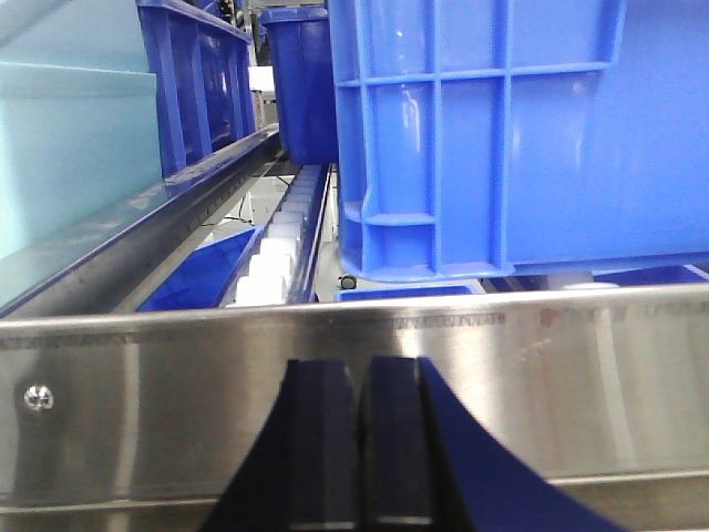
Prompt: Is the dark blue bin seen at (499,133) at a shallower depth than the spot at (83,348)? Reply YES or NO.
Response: NO.

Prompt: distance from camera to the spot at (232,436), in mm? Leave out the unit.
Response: 189

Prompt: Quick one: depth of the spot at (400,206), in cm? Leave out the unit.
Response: 23.1

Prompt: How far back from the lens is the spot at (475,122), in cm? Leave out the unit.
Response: 21.8

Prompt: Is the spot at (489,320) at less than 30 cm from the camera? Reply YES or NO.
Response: YES.

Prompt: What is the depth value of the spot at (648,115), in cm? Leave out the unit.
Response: 22.3

